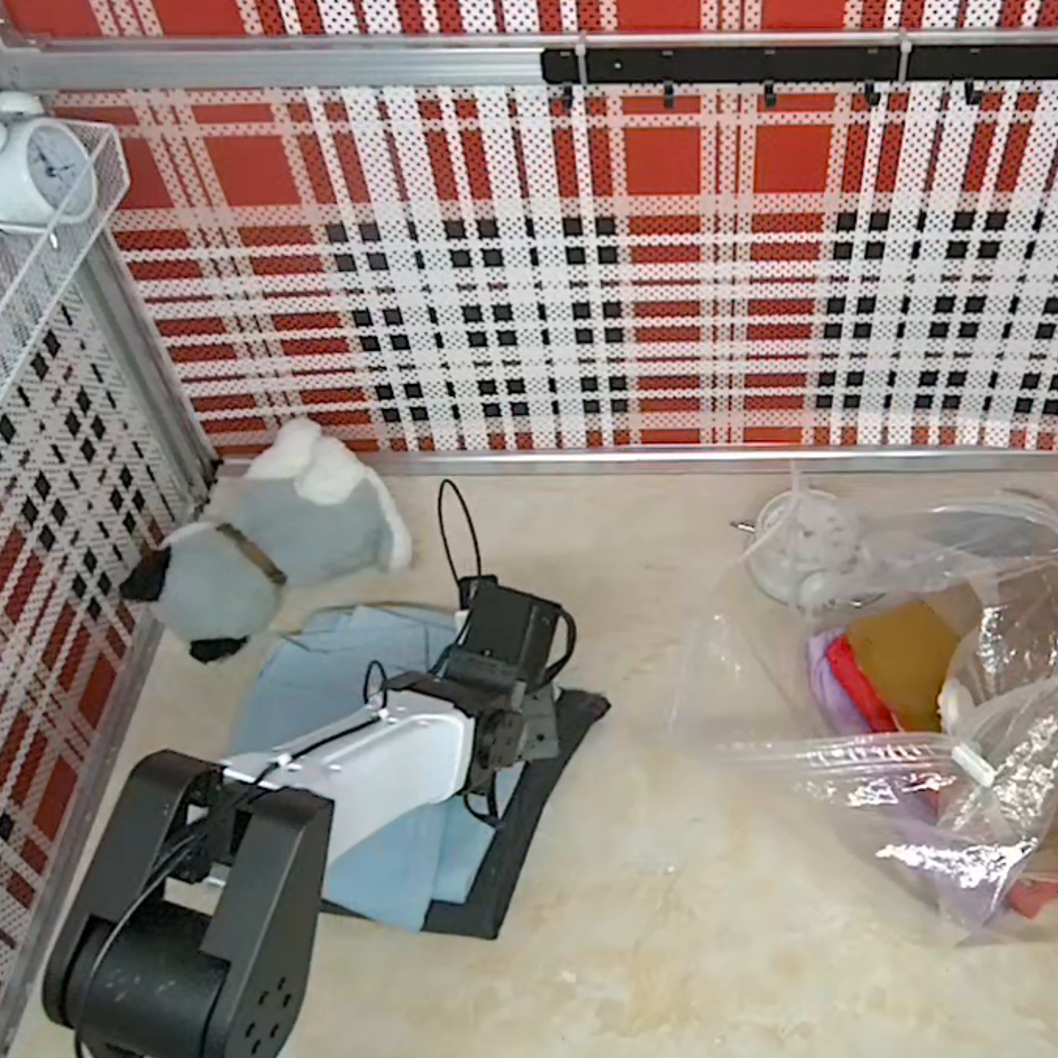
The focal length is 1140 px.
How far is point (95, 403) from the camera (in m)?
1.09
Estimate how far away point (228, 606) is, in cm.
105.3
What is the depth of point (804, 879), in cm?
93.8
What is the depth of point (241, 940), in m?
0.48
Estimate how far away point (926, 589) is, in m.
0.89
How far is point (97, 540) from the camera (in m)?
1.09
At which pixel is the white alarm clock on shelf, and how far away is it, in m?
(21, 166), 0.811 m
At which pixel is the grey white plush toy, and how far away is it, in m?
(311, 504), 1.078 m
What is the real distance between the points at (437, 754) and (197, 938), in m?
0.18
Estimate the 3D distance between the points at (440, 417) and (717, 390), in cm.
30.5
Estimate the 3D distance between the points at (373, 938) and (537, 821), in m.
0.16
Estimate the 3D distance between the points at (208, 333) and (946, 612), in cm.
77.7
